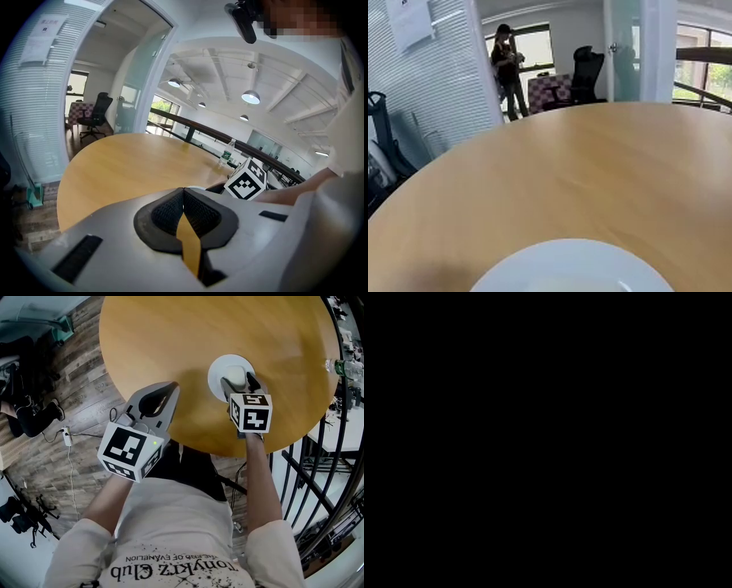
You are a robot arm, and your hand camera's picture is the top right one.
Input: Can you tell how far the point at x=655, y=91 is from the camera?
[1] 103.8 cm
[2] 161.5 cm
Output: 1
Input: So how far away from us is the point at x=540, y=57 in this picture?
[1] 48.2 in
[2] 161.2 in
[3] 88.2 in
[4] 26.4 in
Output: 2
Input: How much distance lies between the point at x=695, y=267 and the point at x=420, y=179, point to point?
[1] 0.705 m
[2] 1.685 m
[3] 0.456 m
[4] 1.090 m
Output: 3
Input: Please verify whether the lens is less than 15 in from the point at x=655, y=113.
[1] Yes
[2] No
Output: 2
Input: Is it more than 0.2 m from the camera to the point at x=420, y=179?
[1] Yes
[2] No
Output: 1
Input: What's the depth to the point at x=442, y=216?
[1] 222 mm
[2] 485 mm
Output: 1
